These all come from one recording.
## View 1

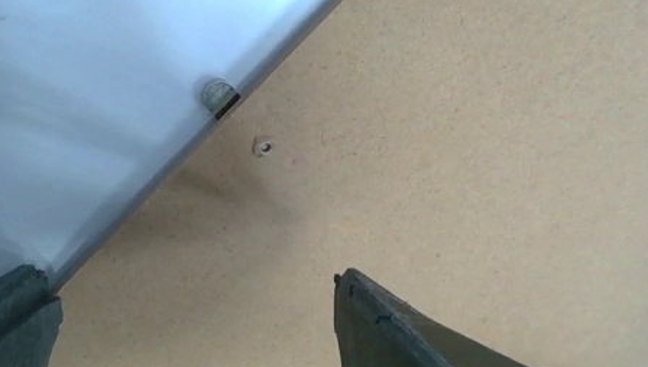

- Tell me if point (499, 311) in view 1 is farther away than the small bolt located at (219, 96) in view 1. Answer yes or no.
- yes
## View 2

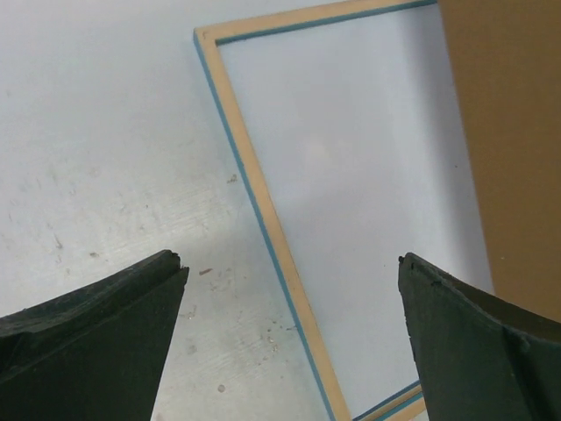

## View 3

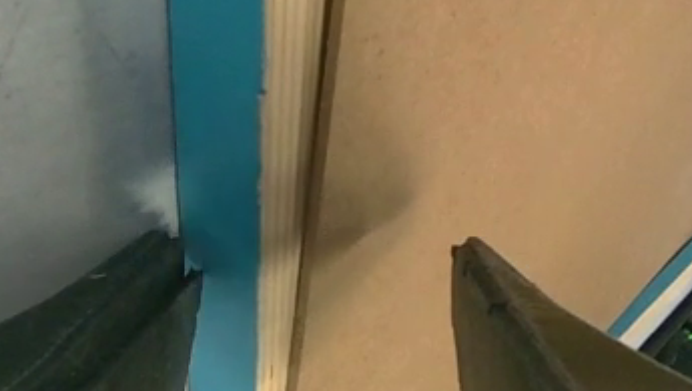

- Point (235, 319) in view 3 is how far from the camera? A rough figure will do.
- 152 mm
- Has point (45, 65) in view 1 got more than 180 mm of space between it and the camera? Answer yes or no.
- no
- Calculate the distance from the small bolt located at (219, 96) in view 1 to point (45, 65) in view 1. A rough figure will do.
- 37 mm
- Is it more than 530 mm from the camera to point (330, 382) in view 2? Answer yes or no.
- no
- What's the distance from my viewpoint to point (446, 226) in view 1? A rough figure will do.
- 197 mm
